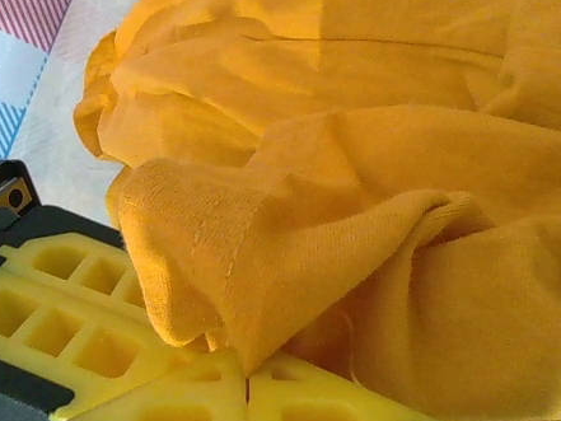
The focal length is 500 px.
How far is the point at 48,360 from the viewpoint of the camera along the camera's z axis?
0.092 m

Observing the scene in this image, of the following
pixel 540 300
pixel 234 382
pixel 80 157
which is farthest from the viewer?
pixel 80 157

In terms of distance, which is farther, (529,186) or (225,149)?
(225,149)

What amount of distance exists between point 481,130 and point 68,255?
11.7cm

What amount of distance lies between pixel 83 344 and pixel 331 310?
0.049 metres

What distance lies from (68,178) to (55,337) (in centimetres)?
39.5

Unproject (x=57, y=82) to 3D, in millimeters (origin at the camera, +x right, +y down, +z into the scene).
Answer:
(-259, -149, 554)

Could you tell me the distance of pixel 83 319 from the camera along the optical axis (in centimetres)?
10.0

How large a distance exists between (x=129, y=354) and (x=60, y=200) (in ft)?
1.322

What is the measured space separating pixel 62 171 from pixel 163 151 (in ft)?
0.851

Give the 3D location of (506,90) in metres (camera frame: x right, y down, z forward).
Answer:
(0.069, -0.036, 0.156)

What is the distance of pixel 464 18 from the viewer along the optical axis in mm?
188

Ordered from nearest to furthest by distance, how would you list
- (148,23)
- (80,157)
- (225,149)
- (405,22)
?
(405,22)
(225,149)
(148,23)
(80,157)

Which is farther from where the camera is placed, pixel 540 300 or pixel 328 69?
pixel 328 69

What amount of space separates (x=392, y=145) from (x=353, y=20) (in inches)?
3.22

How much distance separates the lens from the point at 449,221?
11.0 cm

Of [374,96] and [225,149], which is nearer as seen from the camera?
[374,96]

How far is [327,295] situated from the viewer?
0.276ft

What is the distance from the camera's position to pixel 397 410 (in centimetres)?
7.0

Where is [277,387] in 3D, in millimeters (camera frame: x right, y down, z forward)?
(-1, 26, 76)

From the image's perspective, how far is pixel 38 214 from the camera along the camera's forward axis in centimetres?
12.4

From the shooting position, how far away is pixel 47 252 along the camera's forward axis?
0.115m

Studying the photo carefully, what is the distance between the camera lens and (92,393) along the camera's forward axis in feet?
0.293
